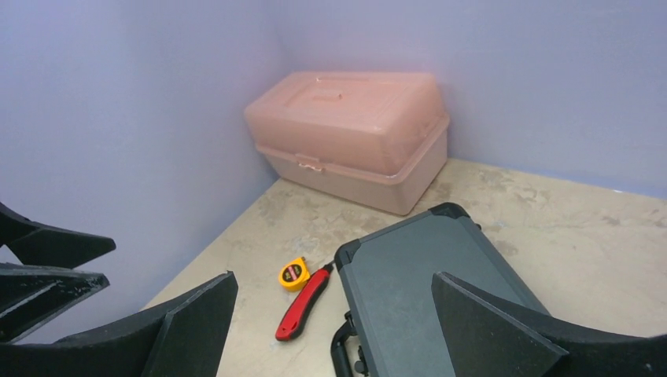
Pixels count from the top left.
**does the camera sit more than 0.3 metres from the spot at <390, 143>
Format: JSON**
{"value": true}

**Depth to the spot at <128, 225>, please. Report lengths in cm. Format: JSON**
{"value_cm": 70}

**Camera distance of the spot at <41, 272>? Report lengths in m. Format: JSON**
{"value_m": 0.27}

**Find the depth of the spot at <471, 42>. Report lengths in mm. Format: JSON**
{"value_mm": 563}

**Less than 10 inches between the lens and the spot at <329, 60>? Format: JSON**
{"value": false}

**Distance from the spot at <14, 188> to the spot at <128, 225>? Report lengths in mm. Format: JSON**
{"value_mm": 190}

